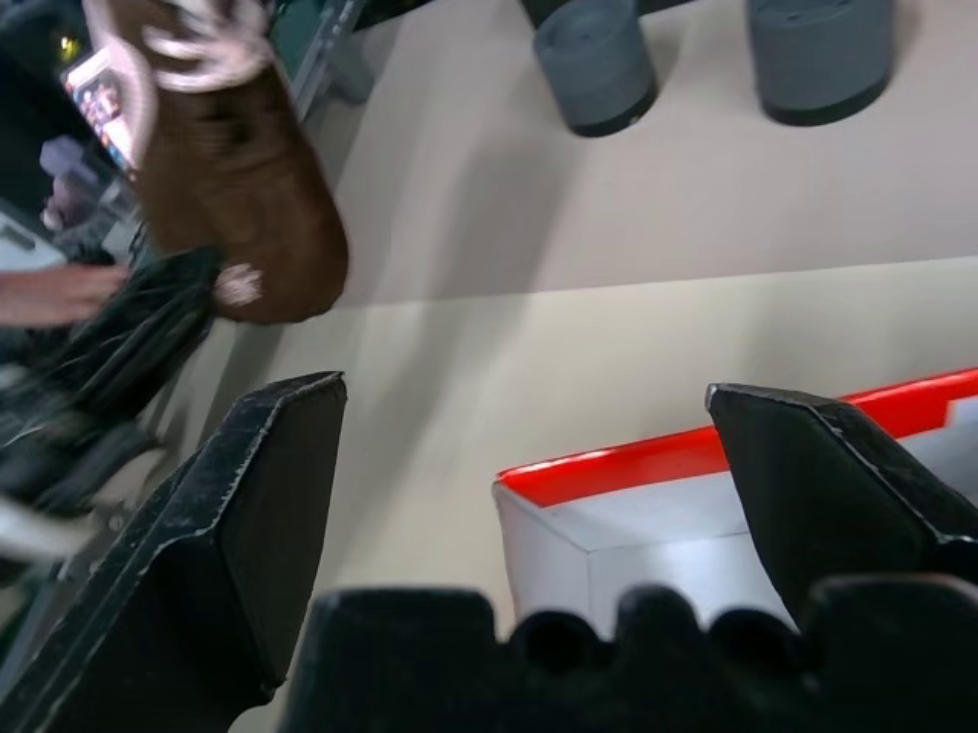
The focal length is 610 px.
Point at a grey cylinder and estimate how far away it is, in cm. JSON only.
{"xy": [589, 46], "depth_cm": 31.6}
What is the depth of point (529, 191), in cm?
34.4
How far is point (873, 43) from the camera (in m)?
0.247
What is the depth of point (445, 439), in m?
0.279
